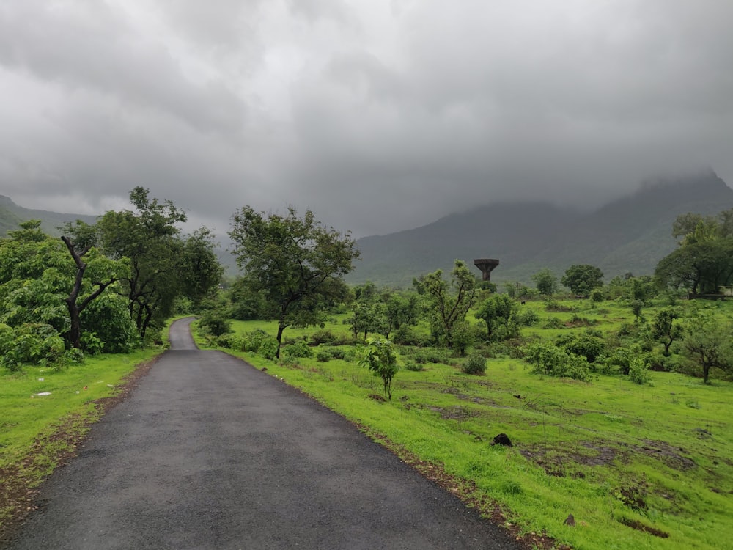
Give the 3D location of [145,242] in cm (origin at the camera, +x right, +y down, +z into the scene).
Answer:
(-2341, -345, 4097)

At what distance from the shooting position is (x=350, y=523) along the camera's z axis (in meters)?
6.38

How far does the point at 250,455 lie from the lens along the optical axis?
9297mm

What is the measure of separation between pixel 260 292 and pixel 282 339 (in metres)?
21.3

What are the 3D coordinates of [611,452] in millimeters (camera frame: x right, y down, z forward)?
(8865, 6400, 13984)

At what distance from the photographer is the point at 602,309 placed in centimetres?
7244

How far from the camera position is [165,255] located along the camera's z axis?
41938 mm

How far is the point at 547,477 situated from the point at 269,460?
284 inches

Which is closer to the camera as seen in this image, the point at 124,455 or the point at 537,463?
the point at 124,455

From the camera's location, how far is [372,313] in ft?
209

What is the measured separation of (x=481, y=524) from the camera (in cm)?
659

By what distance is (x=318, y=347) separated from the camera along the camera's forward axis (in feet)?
171

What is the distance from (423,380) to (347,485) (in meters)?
21.7

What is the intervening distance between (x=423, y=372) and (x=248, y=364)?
14.8 metres

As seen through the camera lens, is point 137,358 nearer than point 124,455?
No

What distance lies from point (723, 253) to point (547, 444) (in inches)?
3518

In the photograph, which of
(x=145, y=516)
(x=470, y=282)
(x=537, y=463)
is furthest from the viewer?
(x=470, y=282)

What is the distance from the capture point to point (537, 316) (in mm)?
69625

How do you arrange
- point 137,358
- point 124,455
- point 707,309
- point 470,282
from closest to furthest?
point 124,455
point 137,358
point 470,282
point 707,309

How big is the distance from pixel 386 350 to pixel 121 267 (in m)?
24.2

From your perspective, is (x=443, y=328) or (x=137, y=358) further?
(x=443, y=328)

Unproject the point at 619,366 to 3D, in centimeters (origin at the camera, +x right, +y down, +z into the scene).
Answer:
(2395, 866, 3669)

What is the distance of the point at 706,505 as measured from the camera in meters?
11.1
